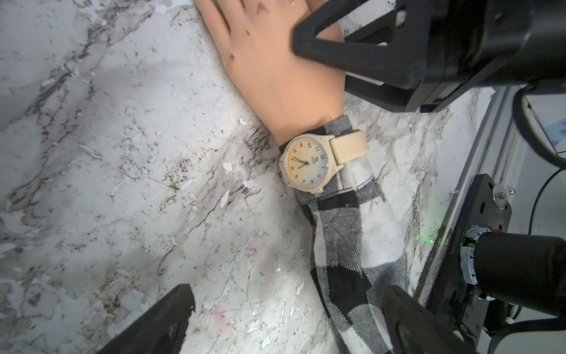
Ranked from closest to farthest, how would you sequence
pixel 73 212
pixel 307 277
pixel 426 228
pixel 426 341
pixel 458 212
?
pixel 426 341 < pixel 73 212 < pixel 307 277 < pixel 426 228 < pixel 458 212

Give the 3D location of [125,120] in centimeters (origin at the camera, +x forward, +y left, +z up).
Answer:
(12.4, 10.0, 3.5)

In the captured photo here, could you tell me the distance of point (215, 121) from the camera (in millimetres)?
144

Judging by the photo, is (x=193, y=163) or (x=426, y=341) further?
(x=193, y=163)

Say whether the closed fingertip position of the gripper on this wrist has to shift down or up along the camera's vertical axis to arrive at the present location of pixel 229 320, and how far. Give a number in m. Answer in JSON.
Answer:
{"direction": "down", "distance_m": 0.038}

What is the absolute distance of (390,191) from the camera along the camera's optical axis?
201 mm

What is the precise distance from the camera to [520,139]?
1.028ft

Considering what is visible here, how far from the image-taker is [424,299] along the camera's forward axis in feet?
0.66

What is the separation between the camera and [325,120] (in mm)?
133

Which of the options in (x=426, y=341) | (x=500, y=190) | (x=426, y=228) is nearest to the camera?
(x=426, y=341)

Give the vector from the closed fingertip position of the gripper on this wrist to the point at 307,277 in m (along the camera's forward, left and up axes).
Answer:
(0.063, -0.017, -0.022)

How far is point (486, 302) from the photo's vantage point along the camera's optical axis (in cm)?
20.5

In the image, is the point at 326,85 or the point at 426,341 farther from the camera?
the point at 326,85

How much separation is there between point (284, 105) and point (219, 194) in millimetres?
73

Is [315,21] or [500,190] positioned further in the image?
[500,190]

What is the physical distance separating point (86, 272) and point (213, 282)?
0.223 ft

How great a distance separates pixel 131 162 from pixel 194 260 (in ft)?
0.23

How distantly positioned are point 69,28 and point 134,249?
0.13 m

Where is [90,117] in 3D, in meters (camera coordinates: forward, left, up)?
(0.117, 0.115, 0.035)

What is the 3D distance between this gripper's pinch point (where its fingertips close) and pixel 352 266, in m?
0.05

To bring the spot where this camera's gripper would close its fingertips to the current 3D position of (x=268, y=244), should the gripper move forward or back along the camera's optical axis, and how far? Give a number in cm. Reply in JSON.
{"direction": "forward", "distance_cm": 5.4}

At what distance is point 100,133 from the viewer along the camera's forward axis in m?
0.12

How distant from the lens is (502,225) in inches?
9.80

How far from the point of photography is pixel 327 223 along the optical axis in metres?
0.13

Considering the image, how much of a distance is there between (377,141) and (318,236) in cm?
12.1

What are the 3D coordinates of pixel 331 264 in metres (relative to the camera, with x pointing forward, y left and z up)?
(0.132, -0.031, -0.052)

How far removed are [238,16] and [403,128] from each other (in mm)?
189
